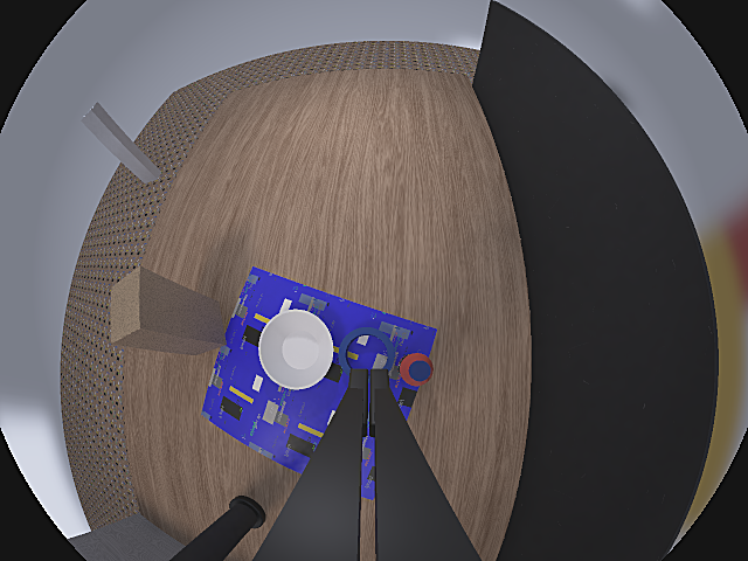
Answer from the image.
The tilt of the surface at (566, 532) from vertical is 0°.
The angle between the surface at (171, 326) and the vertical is 0°.
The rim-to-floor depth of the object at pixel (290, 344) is 3.4 cm.
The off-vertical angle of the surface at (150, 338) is 0°.
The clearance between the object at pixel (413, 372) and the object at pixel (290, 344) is 11.6 cm.
